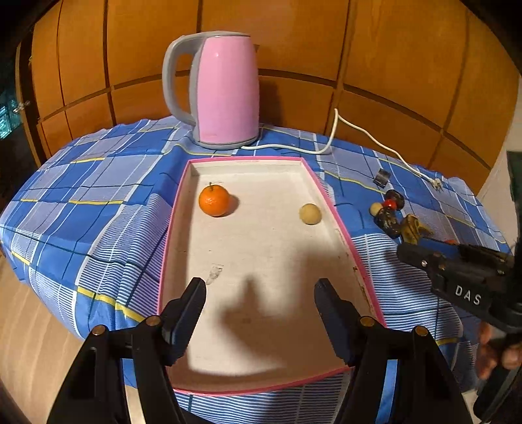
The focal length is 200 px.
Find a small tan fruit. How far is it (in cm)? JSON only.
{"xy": [310, 214], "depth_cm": 24.9}
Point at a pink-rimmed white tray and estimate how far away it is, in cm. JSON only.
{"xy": [248, 388], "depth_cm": 11.0}
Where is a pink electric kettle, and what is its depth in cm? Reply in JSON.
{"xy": [225, 91], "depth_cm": 29.5}
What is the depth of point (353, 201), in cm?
30.4
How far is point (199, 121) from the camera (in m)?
0.340
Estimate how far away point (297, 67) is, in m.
0.384
